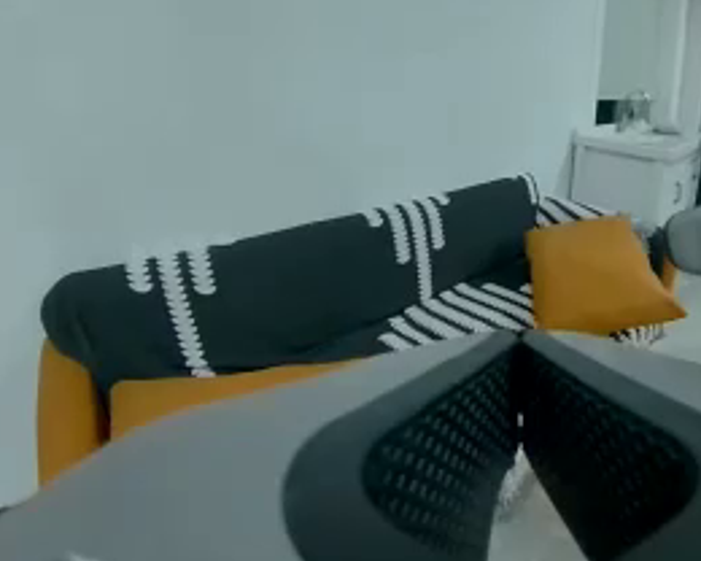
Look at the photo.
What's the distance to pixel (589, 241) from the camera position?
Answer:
112.1 centimetres.
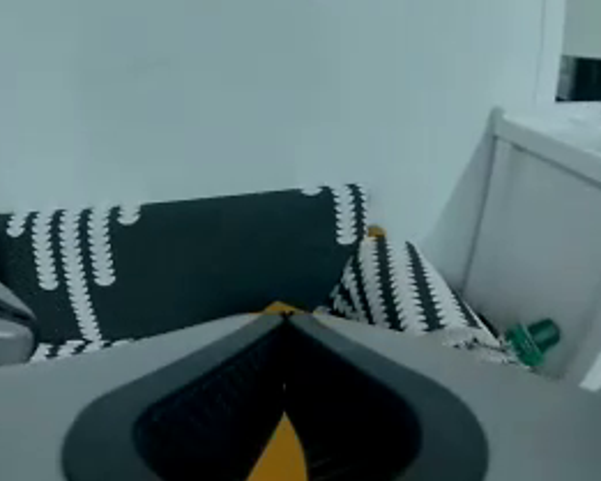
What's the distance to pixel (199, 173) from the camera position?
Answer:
73.6 centimetres.
